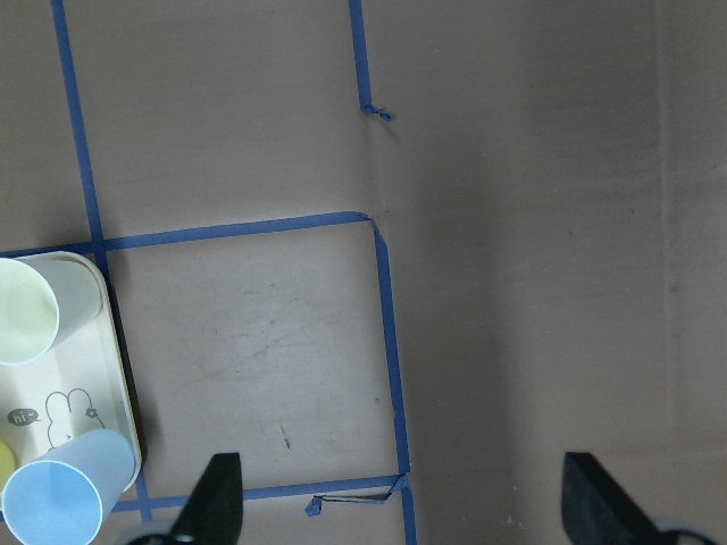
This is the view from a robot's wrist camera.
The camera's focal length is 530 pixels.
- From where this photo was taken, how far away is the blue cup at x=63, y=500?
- The camera sees the blue cup at x=63, y=500 at a depth of 439 mm.
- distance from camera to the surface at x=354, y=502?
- From the lens, the surface at x=354, y=502 is about 478 mm away.
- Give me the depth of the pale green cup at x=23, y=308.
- The z-distance from the camera to the pale green cup at x=23, y=308 is 453 mm.
